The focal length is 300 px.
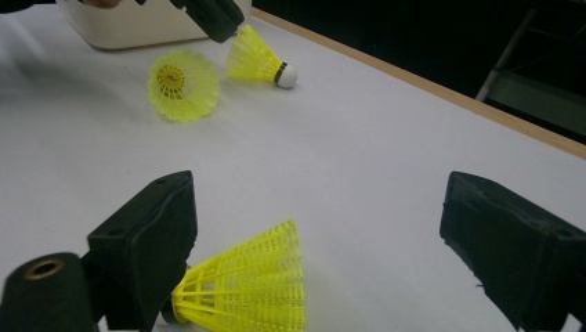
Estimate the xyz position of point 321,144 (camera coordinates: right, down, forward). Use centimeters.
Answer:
(2.8, -2.1, 28.6)

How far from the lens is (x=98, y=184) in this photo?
0.213m

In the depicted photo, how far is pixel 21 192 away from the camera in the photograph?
19.9 cm

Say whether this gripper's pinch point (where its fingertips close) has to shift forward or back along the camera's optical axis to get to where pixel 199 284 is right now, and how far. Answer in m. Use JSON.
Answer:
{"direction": "forward", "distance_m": 0.020}

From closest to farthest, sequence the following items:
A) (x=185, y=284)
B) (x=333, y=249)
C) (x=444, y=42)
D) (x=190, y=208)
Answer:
(x=190, y=208), (x=185, y=284), (x=333, y=249), (x=444, y=42)

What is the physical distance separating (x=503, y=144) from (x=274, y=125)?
0.842 feet

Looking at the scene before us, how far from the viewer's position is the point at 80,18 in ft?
1.162

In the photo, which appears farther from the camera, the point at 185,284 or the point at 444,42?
the point at 444,42

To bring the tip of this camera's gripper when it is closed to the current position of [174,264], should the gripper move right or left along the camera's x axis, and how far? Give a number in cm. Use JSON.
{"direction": "left", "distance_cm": 4.0}

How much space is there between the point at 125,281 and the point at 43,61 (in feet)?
1.302

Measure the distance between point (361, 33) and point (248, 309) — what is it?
1592 mm

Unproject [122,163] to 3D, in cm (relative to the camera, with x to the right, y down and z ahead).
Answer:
(-13.1, -0.2, 23.1)

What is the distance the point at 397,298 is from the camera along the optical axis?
0.179 m

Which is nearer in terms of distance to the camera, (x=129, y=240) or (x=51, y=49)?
(x=129, y=240)

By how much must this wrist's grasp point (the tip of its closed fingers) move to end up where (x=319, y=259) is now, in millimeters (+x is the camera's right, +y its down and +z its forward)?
(9, 51, 79)

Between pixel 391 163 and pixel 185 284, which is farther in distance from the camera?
pixel 391 163

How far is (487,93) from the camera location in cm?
145.8

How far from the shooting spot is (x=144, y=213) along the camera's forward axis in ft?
0.221

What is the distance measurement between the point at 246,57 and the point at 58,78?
7.83 inches

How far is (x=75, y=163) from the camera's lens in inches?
8.84

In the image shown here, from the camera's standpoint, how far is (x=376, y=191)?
24.6cm

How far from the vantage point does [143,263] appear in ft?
0.207

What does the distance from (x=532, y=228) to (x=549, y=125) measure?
5.793ft

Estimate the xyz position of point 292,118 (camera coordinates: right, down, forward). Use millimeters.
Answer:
(0, -51, 315)

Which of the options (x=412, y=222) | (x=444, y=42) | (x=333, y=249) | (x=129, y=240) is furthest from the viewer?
(x=444, y=42)

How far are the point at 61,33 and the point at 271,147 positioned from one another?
35.6cm

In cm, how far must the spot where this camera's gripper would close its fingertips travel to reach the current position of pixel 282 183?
12.8
